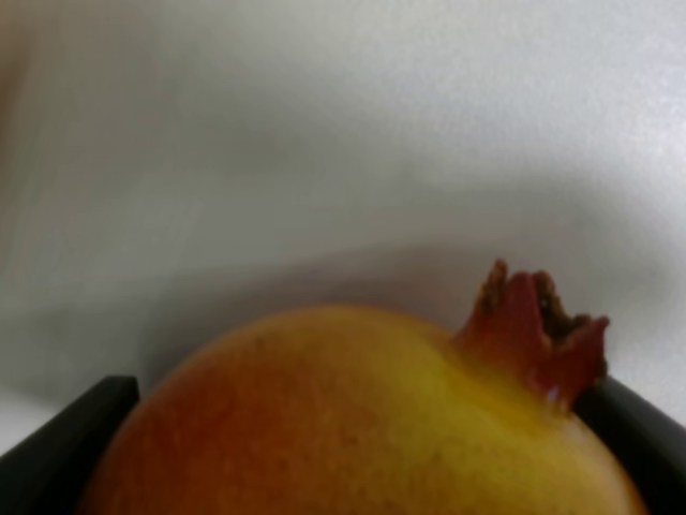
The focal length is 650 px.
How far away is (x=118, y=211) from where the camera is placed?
0.356 feet

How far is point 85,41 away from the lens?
0.099 meters

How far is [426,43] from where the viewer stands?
0.314 ft

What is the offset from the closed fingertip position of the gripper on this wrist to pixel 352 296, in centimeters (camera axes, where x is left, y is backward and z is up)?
(0.1, 0.5, 2.3)

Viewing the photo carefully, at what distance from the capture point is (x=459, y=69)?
0.097 meters

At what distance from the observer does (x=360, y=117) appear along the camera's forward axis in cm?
10.0

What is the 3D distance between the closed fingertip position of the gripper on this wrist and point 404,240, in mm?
35

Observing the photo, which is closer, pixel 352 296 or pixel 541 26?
pixel 541 26

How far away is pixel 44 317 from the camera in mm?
118

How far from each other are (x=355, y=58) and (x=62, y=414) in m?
0.069

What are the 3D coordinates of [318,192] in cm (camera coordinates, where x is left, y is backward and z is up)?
(0.4, -10.5, 1.1)

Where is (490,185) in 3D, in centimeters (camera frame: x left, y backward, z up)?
(-2.3, -10.3, 1.2)

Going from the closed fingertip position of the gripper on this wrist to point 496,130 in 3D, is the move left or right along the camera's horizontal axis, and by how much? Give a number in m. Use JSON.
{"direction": "right", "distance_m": 0.021}

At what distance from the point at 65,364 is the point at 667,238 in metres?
0.107

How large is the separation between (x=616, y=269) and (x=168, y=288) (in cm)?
7.6

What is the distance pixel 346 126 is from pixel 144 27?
0.033 m

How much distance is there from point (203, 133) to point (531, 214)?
54mm

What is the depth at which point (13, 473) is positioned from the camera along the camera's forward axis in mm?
85

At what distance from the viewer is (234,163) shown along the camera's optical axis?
10.4 cm

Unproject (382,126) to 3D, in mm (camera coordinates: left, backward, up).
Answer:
(-6, -100, 20)

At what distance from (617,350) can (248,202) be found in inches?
2.73

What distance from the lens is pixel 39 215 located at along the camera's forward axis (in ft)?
0.359
